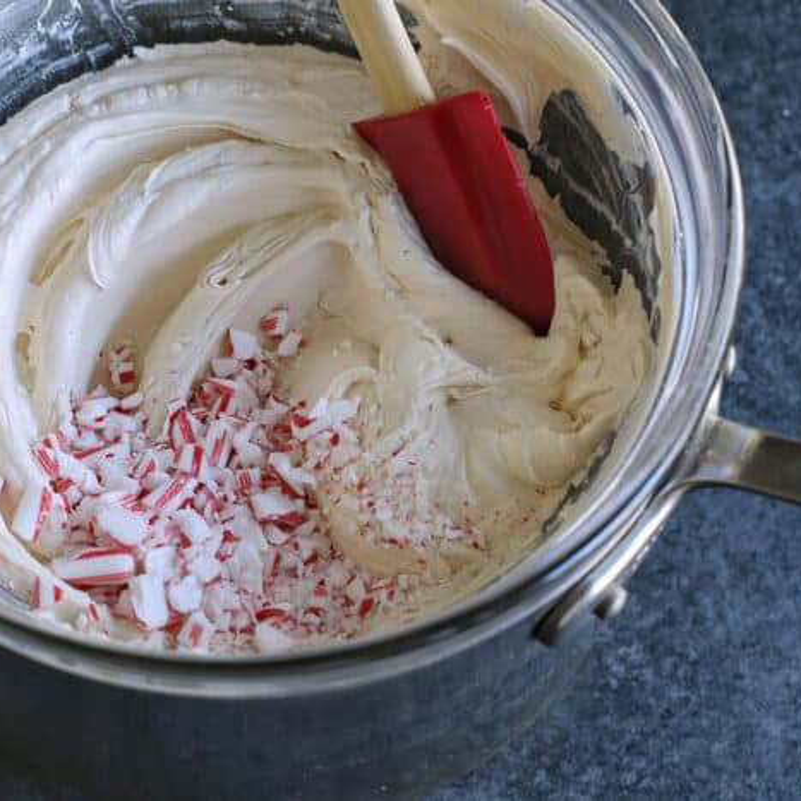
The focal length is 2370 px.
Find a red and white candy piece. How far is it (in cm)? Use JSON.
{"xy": [96, 566], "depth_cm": 50.5}
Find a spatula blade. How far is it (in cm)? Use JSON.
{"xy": [470, 199], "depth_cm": 53.0}
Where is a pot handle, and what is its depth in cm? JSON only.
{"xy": [729, 470], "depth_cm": 46.8}
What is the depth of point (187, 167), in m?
0.553
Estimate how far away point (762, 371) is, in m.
0.595
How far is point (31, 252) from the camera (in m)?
0.548
